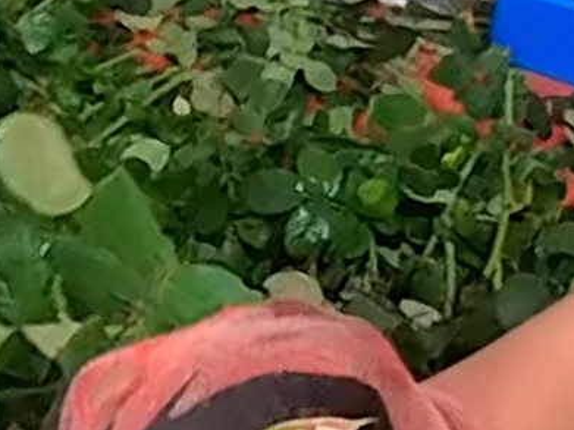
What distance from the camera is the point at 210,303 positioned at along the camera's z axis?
35.8cm

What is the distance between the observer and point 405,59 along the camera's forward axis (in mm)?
1172

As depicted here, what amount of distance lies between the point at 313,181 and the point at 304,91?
0.365m

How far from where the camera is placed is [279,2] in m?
1.225

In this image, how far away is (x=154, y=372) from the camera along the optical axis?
242 mm

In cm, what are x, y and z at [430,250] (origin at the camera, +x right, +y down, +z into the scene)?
(10.7, 2.6, 75.4)

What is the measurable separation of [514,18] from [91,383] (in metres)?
0.991

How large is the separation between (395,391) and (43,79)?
2.492 feet

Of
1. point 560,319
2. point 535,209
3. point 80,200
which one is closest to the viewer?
point 560,319

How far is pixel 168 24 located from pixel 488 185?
51.9 cm

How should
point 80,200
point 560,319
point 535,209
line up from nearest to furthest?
point 560,319, point 80,200, point 535,209

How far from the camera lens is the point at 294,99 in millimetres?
1117

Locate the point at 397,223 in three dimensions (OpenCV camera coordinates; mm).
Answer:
(88, 7, 808)

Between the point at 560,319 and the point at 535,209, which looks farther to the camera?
the point at 535,209

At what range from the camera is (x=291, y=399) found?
216mm

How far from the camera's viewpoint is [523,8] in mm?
1154

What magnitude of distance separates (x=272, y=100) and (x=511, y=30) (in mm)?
411

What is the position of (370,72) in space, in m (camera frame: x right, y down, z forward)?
(0.094, -0.159, 1.136)

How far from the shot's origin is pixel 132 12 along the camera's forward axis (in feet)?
4.028

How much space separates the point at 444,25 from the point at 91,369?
3.333 feet

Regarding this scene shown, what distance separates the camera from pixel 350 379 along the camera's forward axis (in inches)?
8.99

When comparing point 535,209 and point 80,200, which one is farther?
point 535,209
